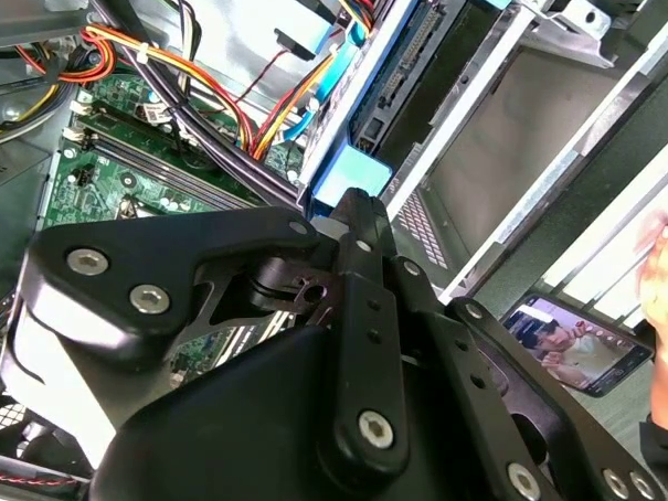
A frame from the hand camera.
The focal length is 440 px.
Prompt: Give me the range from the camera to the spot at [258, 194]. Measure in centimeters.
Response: The spot at [258, 194] sits about 25.7 centimeters away.

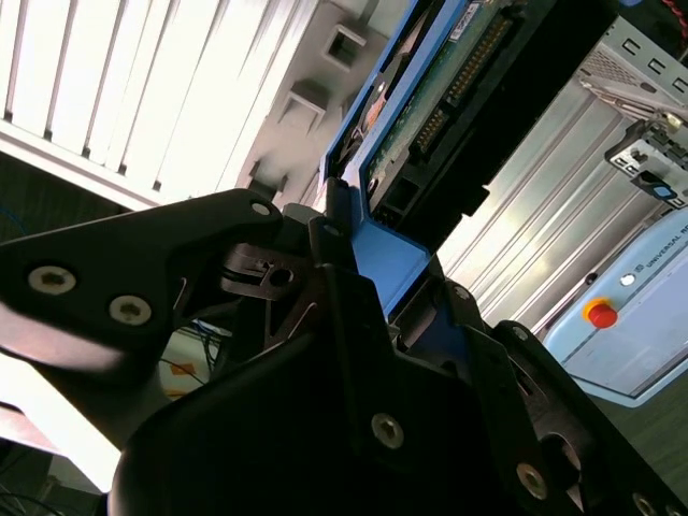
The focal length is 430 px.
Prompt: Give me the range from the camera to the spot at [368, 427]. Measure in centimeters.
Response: The spot at [368, 427] sits about 6.7 centimeters away.

